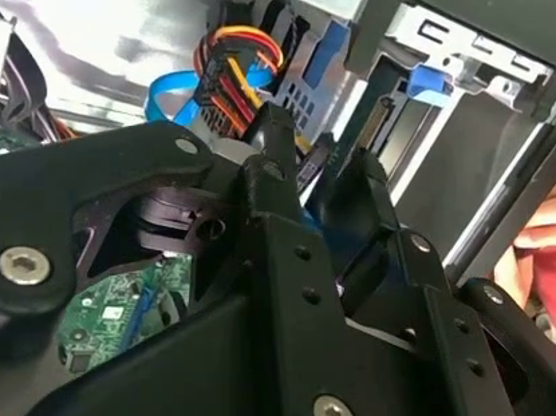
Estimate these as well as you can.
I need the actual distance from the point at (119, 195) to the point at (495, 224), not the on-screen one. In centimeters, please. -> roughly 19.0cm
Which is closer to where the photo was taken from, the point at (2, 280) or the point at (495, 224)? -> The point at (2, 280) is nearer.
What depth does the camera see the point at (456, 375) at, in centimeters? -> The depth is 8.0cm.
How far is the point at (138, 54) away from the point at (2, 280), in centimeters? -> It's about 26.5cm.
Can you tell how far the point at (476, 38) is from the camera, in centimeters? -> Depth: 17.3cm.
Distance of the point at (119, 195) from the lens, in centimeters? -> It's 9.1cm away.
